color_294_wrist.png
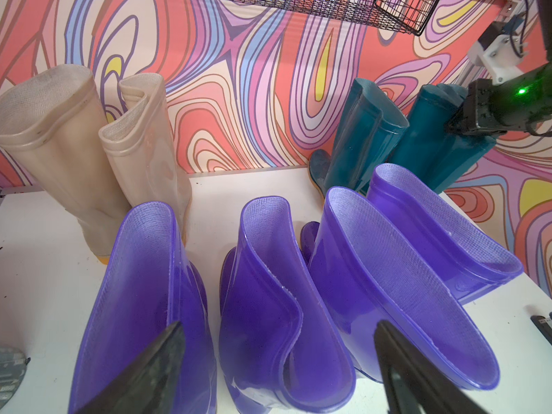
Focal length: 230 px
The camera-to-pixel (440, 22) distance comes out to 0.555 m.
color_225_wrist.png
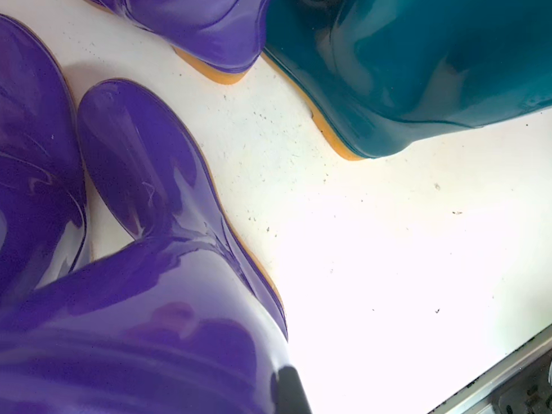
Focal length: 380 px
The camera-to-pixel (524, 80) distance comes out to 0.200 m.
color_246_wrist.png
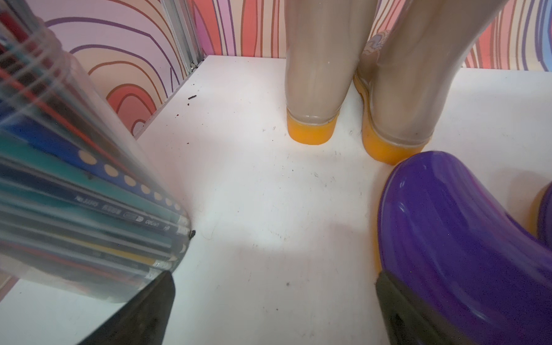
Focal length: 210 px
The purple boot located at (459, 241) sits 0.124 m from the camera.
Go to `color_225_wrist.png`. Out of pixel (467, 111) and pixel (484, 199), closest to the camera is pixel (467, 111).
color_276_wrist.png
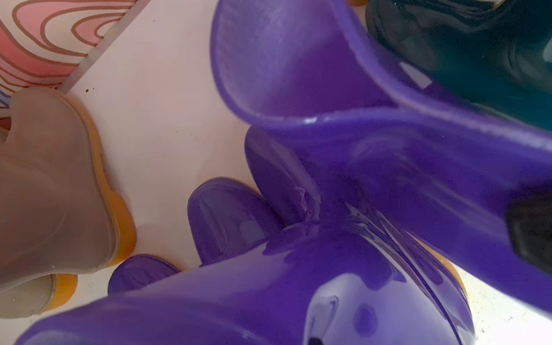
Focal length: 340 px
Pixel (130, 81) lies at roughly 0.439 m from the camera.
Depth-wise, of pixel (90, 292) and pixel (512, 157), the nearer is pixel (512, 157).
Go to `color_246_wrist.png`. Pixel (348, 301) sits 0.150 m from the camera.
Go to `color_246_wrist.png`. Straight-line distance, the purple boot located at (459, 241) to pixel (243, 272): 0.144 m.
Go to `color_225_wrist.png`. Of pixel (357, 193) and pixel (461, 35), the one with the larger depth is pixel (357, 193).
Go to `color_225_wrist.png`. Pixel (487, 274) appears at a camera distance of 0.423 m.
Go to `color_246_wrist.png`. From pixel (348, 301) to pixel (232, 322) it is 0.082 m.
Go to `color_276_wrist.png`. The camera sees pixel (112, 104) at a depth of 0.443 m.
